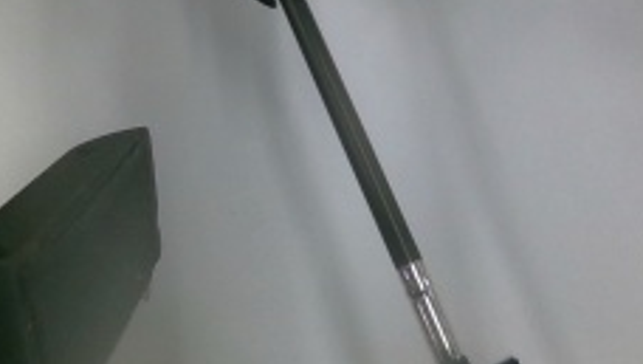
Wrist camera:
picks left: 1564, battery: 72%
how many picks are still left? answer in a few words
1564 picks
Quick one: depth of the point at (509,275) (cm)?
18.7 cm
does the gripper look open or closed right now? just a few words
looks open
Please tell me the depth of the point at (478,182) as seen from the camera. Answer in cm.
19.5 cm
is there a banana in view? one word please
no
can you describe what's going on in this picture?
a thin dark rod with a shiny silver section near its lower end runs diagonally over a pale grey-white background. a dark, angular block shape comes in from the left edge, and small bits of something dark show at the top and bottom edges. the picture is a bit dim and blurry.
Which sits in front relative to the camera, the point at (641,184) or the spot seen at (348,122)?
the spot seen at (348,122)
